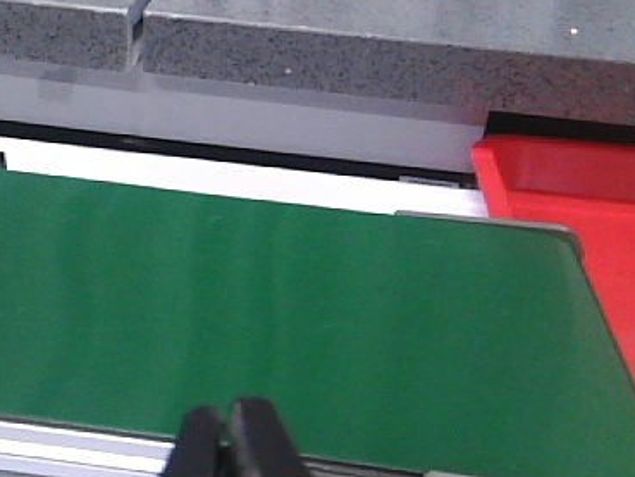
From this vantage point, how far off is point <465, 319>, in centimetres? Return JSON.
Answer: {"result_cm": 31.4}
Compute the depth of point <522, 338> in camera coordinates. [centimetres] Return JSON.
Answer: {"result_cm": 30.9}
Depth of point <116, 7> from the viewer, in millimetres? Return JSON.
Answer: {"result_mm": 500}
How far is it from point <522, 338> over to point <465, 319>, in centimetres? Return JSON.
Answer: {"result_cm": 2.0}
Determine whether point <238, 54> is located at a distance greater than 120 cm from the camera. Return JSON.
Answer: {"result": false}
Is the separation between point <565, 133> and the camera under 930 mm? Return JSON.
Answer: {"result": true}
